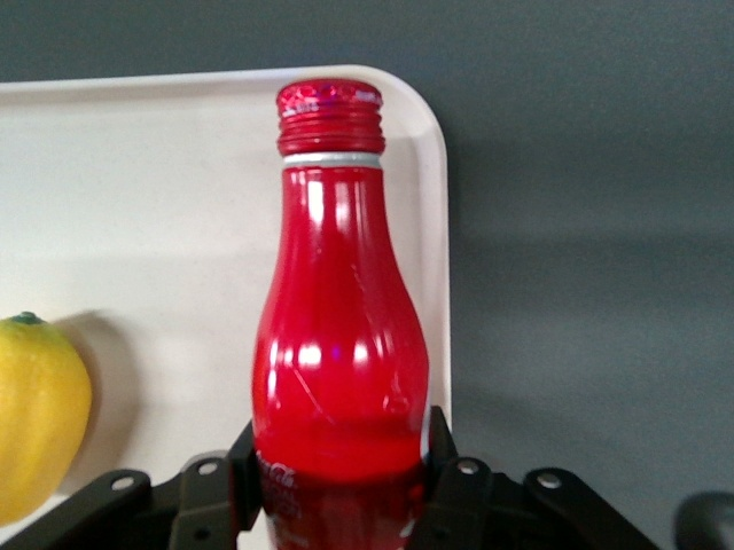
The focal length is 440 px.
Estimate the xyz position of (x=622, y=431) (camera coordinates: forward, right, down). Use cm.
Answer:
(18.6, 10.6, 6.6)

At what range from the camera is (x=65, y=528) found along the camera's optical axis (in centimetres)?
8.8

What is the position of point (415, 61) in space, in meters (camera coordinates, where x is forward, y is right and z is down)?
(0.173, 0.017, -0.085)

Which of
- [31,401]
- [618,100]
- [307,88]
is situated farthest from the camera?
[618,100]

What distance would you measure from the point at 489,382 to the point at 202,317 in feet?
0.40

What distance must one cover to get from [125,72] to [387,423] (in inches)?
6.76

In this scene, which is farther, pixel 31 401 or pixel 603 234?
pixel 603 234

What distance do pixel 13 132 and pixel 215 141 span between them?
0.275ft

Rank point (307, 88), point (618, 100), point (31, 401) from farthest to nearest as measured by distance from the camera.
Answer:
point (618, 100), point (31, 401), point (307, 88)

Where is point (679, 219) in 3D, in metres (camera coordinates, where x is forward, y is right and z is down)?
(0.177, 0.124, -0.023)

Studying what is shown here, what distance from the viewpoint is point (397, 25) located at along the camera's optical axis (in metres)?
0.17

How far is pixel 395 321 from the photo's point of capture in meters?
0.11

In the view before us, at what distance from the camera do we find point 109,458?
189 mm

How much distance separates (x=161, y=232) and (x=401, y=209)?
0.10 metres

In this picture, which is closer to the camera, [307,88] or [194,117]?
[307,88]

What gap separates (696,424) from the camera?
0.606ft

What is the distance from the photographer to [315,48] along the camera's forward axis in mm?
174

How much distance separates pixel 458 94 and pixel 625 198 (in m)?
0.08

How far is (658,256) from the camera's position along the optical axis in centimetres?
17.8

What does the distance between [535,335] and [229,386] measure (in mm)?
129

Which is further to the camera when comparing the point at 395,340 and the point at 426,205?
the point at 426,205

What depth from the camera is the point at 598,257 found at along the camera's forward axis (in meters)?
0.18

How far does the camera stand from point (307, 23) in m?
0.17
